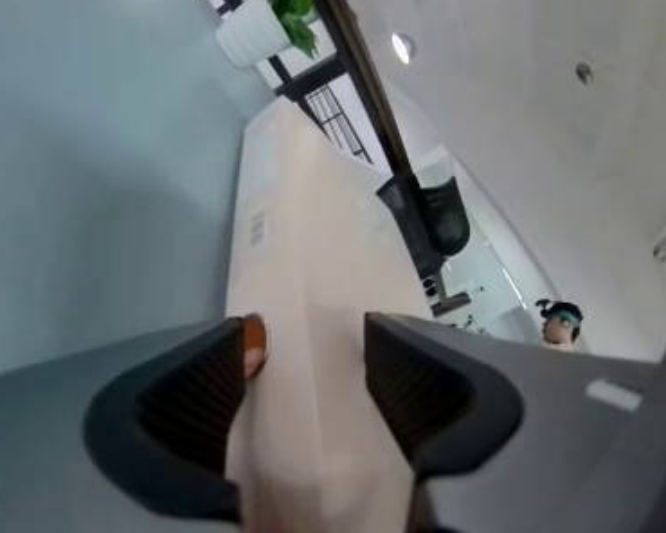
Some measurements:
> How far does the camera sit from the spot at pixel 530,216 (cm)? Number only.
284.9
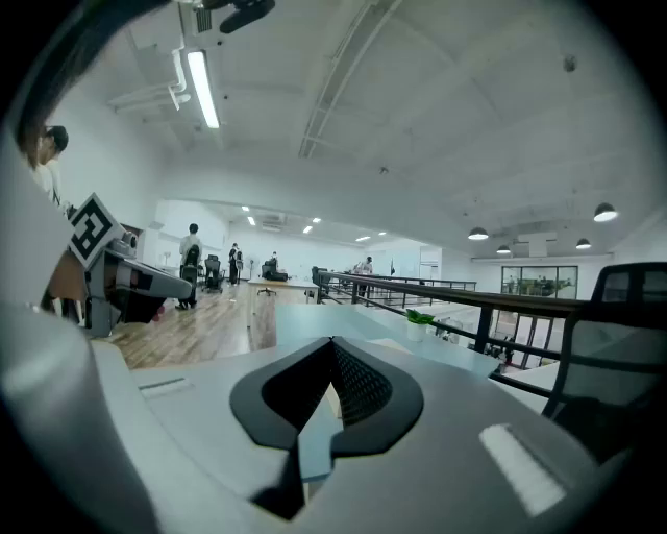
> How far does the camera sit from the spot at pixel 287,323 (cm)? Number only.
83.1
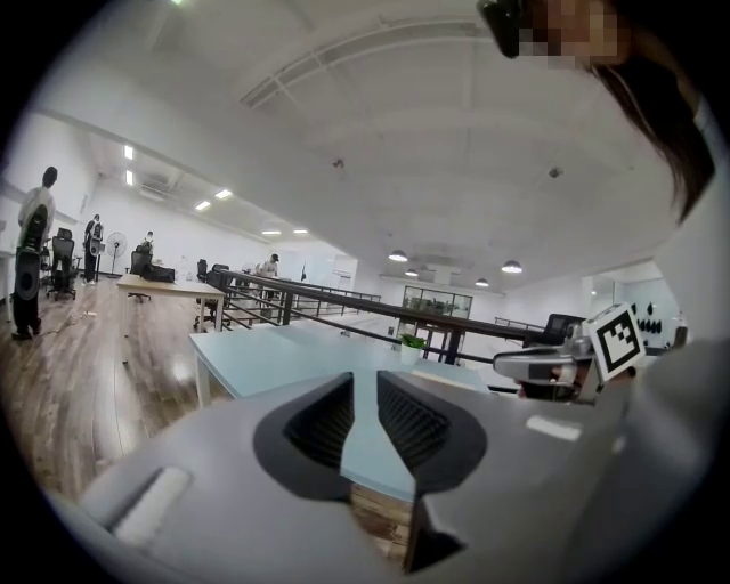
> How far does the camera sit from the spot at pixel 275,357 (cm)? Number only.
61.0
